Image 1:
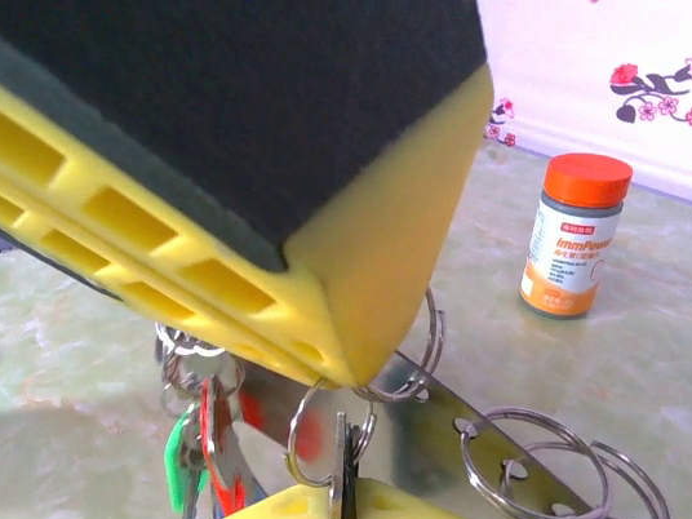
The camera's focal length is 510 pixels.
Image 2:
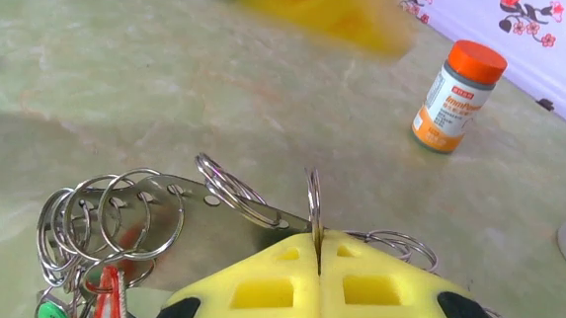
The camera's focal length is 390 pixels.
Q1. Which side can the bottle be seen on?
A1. Right.

